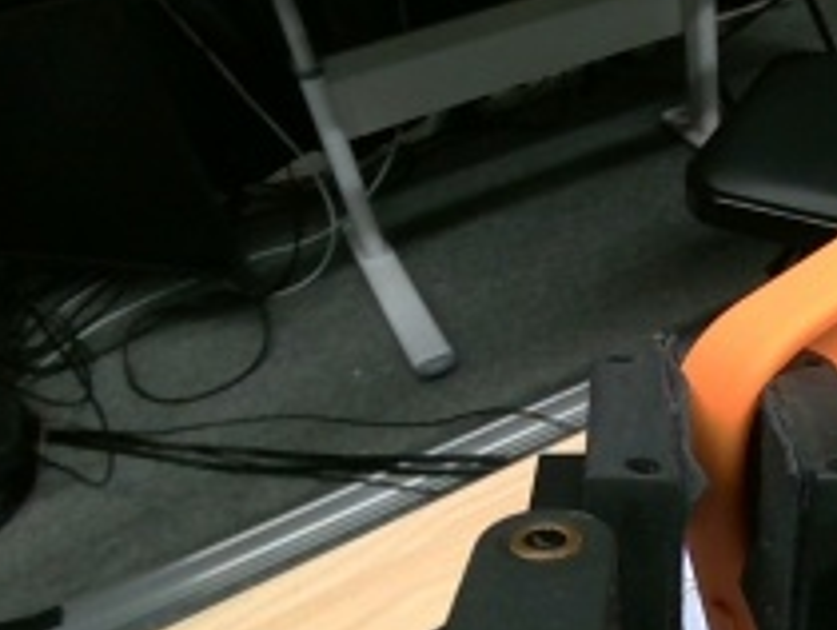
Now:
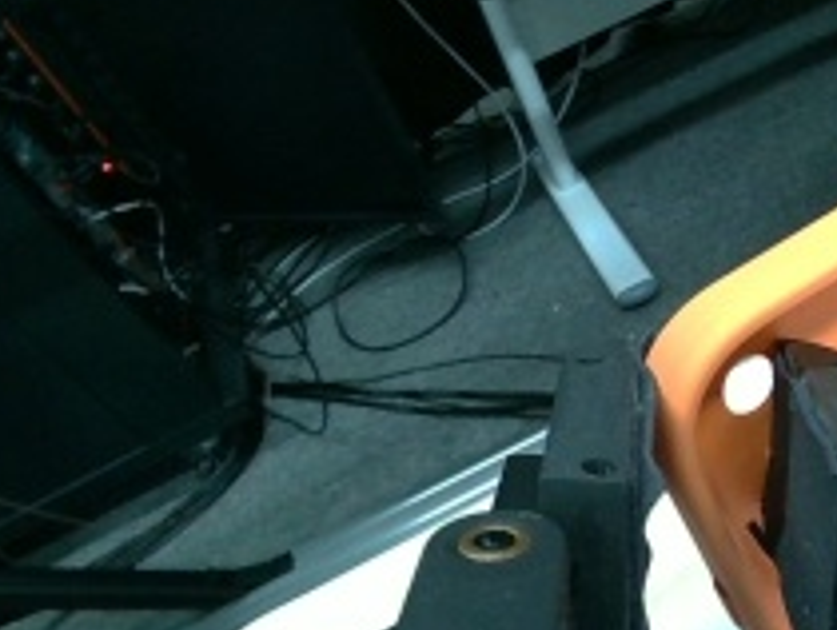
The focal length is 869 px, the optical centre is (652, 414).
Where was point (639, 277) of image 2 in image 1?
[439, 349]
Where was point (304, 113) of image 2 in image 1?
[107, 164]
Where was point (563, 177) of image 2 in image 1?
[372, 247]
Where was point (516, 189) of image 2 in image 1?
[324, 252]
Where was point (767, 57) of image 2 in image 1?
[572, 154]
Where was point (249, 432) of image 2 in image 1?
[18, 480]
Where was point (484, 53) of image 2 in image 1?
[298, 122]
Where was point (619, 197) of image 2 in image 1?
[425, 271]
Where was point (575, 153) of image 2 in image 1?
[385, 224]
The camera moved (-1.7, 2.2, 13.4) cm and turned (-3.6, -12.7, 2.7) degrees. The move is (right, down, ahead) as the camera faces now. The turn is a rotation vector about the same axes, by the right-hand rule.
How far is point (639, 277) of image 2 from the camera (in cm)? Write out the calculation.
Same point in image 1: (439, 349)
Lens distortion: small
Without the rotation = (439, 349) rotated by (3.6, 12.7, -2.7) degrees = (631, 302)
Parallax in y = 302 - 277 = 25 px
Pixels from centre = 302 - 414 = -112 px
Depth = (focal length × move down - pixels from centre × move ahead) / parallax = (869 × 2.2 - (-112) × 13.4) / 25 = (1911.8 - (-1500.8)) / 25 = 3412.6 / 25 = 136.5 cm
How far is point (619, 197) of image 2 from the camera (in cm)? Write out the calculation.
Same point in image 1: (425, 271)
Lens distortion: small
Without the rotation = (425, 271) rotated by (3.6, 12.7, -2.7) degrees = (614, 226)
Parallax in y = 226 - 197 = 29 px
Pixels from centre = 226 - 414 = -188 px
Depth = (focal length × move down - pixels from centre × move ahead) / parallax = (869 × 2.2 - (-188) × 13.4) / 29 = (1911.8 - (-2519.2)) / 29 = 4431 / 29 = 152.8 cm
